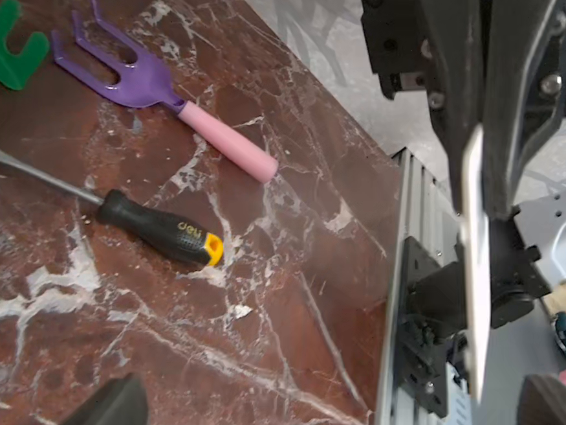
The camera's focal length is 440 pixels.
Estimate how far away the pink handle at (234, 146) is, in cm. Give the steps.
Physical size ≈ 10.1 cm
Endpoints: (182, 108), (273, 175)
Apparent size = √((273 - 182)² + (175 - 108)²) = 113 px
Distance from the camera = focal length · physical size / apparent size = 440 · 10.1 / 113 = 39.3 cm
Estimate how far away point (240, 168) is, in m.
0.420
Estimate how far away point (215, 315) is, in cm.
31.4
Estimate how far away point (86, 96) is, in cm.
33.8
